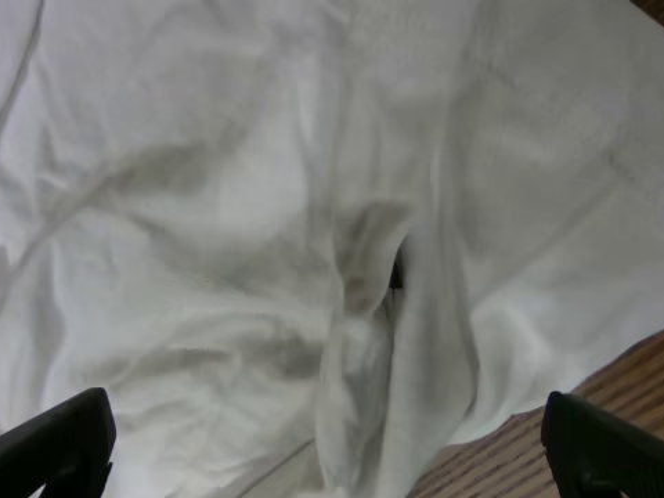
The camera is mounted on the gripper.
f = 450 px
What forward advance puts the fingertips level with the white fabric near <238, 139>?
6.7 cm
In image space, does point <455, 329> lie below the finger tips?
No
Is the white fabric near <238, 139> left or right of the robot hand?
Left
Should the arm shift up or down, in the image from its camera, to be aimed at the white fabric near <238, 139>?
Up
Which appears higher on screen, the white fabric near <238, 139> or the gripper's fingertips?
The white fabric near <238, 139>
